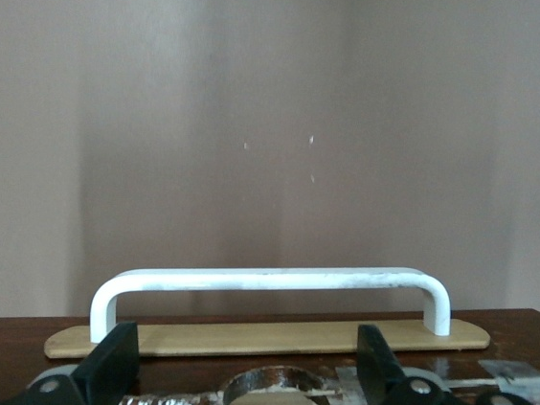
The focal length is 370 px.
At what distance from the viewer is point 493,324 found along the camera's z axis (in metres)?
0.22

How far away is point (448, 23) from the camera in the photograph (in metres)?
0.31

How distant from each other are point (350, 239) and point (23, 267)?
0.28 m

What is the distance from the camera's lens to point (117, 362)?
0.13m

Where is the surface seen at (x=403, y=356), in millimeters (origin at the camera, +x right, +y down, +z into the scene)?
(65, 75, 179)

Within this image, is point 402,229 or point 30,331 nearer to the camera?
point 30,331

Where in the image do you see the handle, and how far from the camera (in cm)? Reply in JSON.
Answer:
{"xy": [270, 281], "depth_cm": 19.1}

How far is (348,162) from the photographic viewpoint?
0.32m

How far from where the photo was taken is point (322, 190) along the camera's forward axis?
0.32 metres

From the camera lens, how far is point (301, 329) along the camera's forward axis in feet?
0.62

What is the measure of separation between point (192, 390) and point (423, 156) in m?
0.26

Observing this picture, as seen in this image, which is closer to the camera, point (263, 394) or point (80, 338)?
point (263, 394)

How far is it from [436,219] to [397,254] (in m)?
0.05

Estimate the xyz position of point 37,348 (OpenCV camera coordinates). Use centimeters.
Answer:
(-12.1, 7.6, 19.2)

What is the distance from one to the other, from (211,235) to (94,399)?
204 millimetres

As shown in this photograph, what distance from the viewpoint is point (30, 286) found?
311 mm

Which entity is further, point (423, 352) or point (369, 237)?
point (369, 237)

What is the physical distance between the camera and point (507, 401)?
0.10 metres
